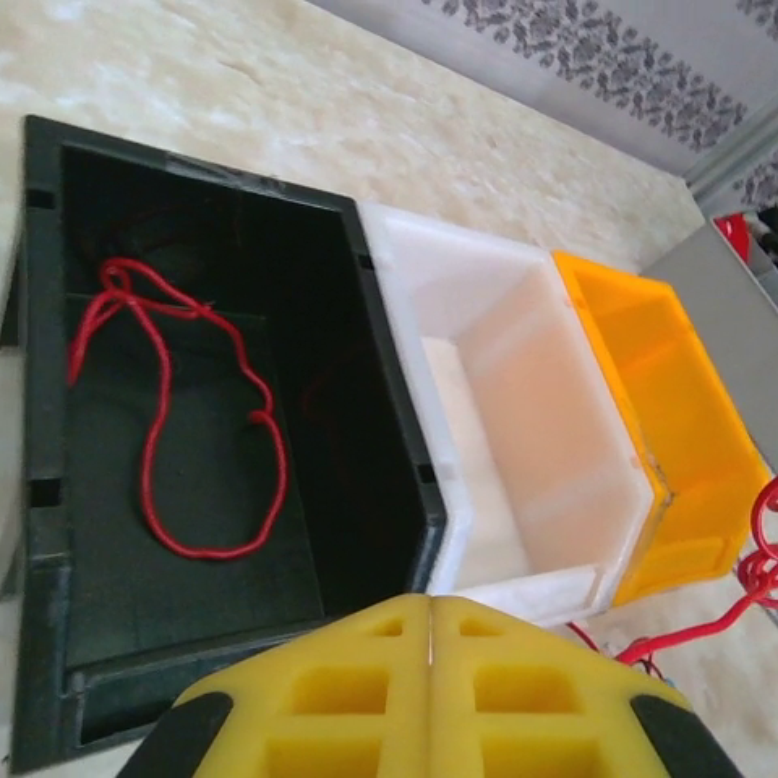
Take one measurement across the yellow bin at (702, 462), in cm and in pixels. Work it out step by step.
Actual size ≈ 18.1 cm
Edges: (646, 278), (698, 579)
Size in pixels = √((698 - 646)² + (579 - 278)²) = 305 px
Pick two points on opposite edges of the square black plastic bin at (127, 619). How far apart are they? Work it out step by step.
Actual size ≈ 11.8 cm
Edges: (25, 444), (423, 444)
Size in pixels = 423 - 25 = 398 px
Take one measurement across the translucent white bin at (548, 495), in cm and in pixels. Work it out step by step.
Actual size ≈ 18.5 cm
Edges: (484, 233), (556, 622)
Size in pixels = √((556 - 484)² + (622 - 233)²) = 396 px
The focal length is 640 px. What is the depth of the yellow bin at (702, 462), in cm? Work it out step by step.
Distance from the camera = focal length · actual size / size in pixels = 640 · 18.1 / 305 = 38.0 cm
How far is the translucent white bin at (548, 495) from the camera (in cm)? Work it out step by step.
Distance from the camera = focal length · actual size / size in pixels = 640 · 18.5 / 396 = 29.9 cm
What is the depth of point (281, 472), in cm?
26.5
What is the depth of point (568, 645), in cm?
7.5
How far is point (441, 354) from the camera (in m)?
0.370
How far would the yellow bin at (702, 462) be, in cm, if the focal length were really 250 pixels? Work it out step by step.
Distance from the camera = focal length · actual size / size in pixels = 250 · 18.1 / 305 = 14.8 cm
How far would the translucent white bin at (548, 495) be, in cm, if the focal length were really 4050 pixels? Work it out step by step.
Distance from the camera = focal length · actual size / size in pixels = 4050 · 18.5 / 396 = 189.2 cm
